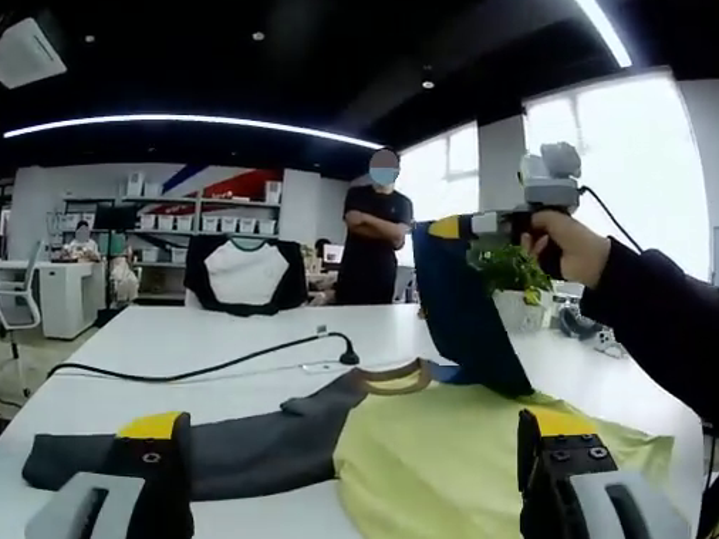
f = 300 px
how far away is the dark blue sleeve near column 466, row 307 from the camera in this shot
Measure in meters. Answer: Approximately 0.371 meters.
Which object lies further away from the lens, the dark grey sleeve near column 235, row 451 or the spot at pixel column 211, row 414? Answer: The spot at pixel column 211, row 414.
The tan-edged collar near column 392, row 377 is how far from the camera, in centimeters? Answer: Approximately 45.3 centimeters.
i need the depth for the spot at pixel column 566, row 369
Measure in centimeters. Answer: Approximately 49.6 centimeters.
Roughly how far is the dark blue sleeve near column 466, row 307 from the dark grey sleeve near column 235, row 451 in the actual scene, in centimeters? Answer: Approximately 32.0 centimeters.
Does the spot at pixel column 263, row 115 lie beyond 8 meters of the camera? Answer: No.
